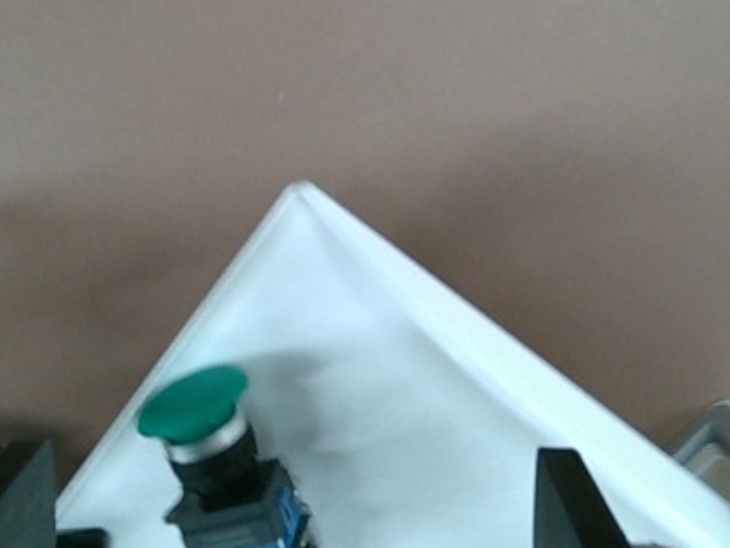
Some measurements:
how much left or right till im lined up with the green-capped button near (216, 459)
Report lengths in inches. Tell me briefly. Maybe 1.3 inches to the left.
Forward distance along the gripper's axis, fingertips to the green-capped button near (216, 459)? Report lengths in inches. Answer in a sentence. The green-capped button near (216, 459) is 3.6 inches ahead.
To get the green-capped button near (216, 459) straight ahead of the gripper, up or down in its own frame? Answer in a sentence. It's down in the gripper's frame.
